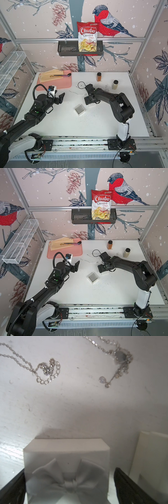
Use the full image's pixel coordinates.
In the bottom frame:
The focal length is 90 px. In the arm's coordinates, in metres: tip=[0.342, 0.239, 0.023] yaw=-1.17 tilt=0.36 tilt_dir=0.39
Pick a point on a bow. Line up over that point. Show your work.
Bow: pixel (69, 481)
Where the gripper would land: (72, 472)
Error right in the image ~ -0.003 m
Error up in the image ~ 0.004 m
Image right, in the arm's axes = (cos(yaw), sin(yaw)) = (cos(-1.17), sin(-1.17)) = (0.390, -0.921)
Image up, in the arm's axes = (-sin(yaw), cos(yaw)) = (0.921, 0.390)
Move = error right * image right + error up * image up = -0.003 * (0.390, -0.921) + 0.004 * (0.921, 0.390) = (0.003, 0.004) m
Target = tip + move = (0.342, 0.239) + (0.003, 0.004) = (0.345, 0.243) m
Distance to move = sqrt(0.003**2 + 0.004**2) = 0.005 m
Lined up before moving (within 0.02 m)? 0.005 < 0.02, so yes
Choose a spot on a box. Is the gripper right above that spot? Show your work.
Box: pixel (67, 461)
Where the gripper would land: (72, 472)
Error right in the image ~ -0.004 m
Error up in the image ~ 0.019 m
Image right, in the arm's axes = (cos(yaw), sin(yaw)) = (cos(-1.17), sin(-1.17)) = (0.390, -0.921)
Image up, in the arm's axes = (-sin(yaw), cos(yaw)) = (0.921, 0.390)
Move = error right * image right + error up * image up = -0.004 * (0.390, -0.921) + 0.019 * (0.921, 0.390) = (0.016, 0.011) m
Target = tip + move = (0.342, 0.239) + (0.016, 0.011) = (0.358, 0.250) m
Distance to move = sqrt(0.016**2 + 0.011**2) = 0.019 m
Lined up (within 0.02 m)? 0.019 < 0.02, so yes
